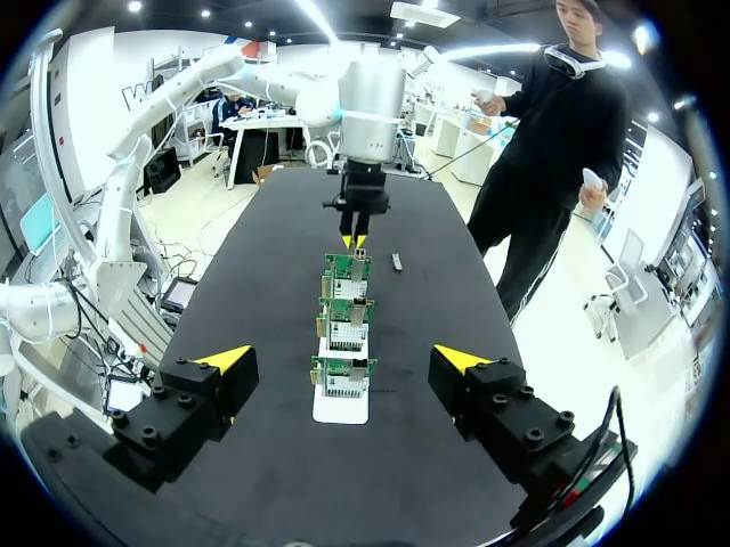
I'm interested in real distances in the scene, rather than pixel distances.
The straight-line distance between point column 358, row 193 and point column 422, row 207 is forty centimetres.
The camera is separated from point column 358, row 193 by forty centimetres.
Of point column 343, row 471 and point column 480, row 179, the one in front from the camera's view is point column 343, row 471.
Of point column 310, row 197 and point column 194, row 366, the one sitting further away is point column 310, row 197.
